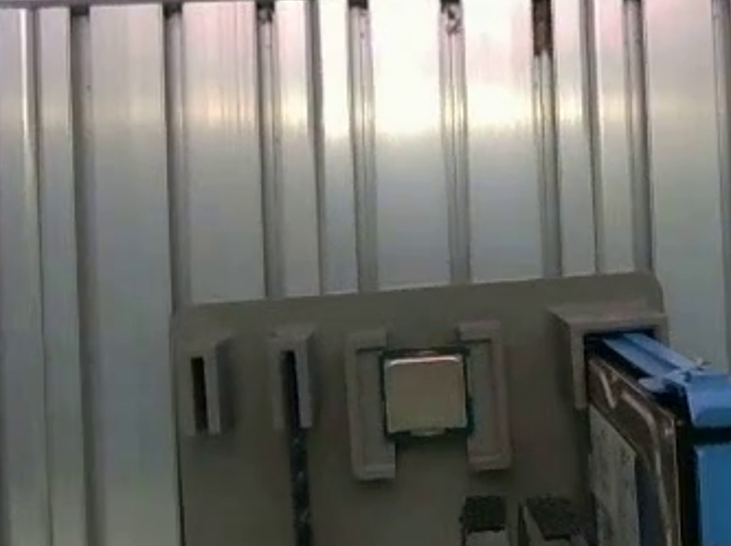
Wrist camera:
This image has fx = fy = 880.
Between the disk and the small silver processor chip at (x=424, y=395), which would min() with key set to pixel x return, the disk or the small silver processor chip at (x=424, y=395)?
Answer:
The small silver processor chip.
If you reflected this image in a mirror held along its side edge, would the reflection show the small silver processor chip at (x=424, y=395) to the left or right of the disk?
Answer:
Right.
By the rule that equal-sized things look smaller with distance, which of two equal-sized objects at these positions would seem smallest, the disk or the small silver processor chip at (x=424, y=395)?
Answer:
The small silver processor chip.
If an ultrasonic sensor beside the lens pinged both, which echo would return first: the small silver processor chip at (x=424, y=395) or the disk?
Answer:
The disk.
